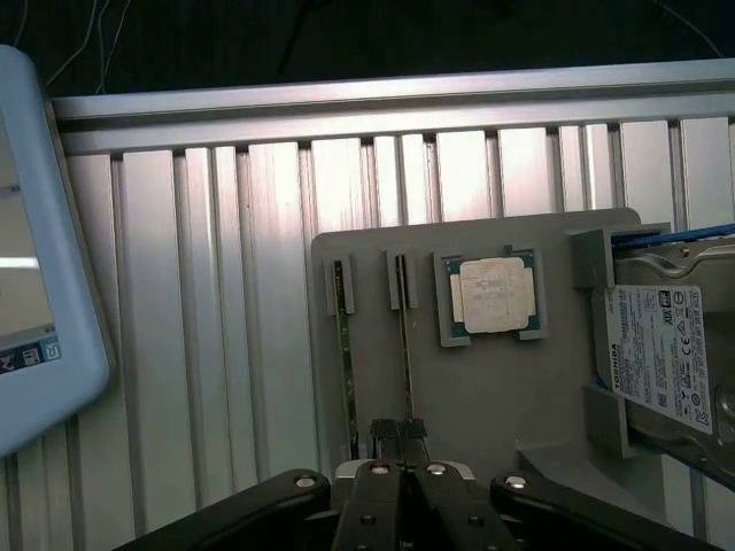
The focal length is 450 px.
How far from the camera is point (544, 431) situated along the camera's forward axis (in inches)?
10.97

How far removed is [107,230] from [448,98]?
0.763 feet

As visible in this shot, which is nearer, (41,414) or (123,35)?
(41,414)

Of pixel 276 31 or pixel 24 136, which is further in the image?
pixel 276 31

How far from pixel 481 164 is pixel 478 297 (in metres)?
0.087

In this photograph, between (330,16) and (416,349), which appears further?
(330,16)

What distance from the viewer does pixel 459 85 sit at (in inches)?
11.34

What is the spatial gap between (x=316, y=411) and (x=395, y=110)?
0.199 meters

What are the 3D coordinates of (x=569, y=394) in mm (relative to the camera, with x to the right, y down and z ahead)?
(126, 70, 279)

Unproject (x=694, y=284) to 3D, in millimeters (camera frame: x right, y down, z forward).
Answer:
(137, 1, 187)

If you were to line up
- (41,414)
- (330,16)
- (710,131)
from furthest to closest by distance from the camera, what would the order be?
(330,16) > (710,131) > (41,414)

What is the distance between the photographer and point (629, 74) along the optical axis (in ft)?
0.945

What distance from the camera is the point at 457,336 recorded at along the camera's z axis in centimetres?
26.8

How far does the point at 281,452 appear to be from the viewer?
0.283m

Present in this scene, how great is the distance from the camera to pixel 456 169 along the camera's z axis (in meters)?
0.288

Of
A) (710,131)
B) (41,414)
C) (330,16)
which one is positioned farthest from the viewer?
(330,16)

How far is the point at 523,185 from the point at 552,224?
0.102 feet

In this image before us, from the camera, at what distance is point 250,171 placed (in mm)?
288

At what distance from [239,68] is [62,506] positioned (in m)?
1.066

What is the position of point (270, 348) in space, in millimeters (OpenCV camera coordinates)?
(-60, 42, 285)

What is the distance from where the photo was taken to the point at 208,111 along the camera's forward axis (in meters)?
0.286

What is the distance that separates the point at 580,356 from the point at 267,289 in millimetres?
200

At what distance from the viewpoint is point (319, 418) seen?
0.284 metres
